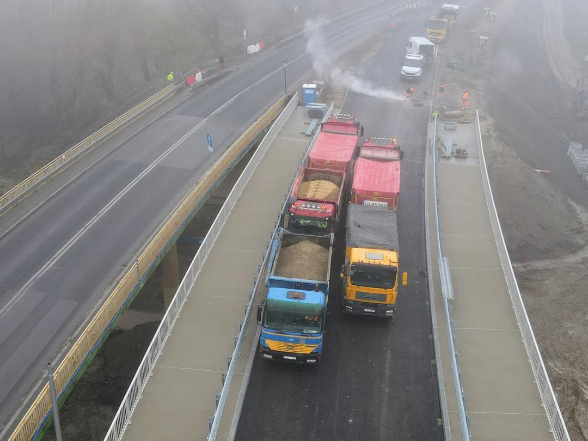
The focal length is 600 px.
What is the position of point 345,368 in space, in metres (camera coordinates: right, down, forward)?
(1.69, 4.79, 19.36)

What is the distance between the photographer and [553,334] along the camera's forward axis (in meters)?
28.4

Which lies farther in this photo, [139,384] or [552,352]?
[552,352]

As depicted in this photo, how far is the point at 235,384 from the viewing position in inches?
714

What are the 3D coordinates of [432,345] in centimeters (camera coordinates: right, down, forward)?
(471, 424, 2023)

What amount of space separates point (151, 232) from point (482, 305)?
1469 cm

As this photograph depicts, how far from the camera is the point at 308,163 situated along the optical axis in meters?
29.1

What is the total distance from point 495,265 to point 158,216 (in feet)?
50.7

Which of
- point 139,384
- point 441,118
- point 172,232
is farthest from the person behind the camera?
point 441,118

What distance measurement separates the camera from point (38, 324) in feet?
69.4

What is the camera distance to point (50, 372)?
14.0m

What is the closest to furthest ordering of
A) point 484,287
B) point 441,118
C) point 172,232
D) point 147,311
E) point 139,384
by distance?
point 139,384 < point 484,287 < point 172,232 < point 147,311 < point 441,118

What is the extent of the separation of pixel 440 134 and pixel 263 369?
81.9 ft

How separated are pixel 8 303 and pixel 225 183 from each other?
1875 cm

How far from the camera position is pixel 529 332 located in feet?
63.4

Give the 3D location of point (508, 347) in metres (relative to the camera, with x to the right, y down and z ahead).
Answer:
(7.04, 4.15, 19.52)

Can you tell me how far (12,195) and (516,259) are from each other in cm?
2729

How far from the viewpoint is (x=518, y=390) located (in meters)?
17.7

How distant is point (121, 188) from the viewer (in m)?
31.5

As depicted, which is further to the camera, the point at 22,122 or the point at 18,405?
the point at 22,122

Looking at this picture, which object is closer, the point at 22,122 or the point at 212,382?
the point at 212,382

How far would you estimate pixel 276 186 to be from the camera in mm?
30430

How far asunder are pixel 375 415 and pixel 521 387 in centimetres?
446
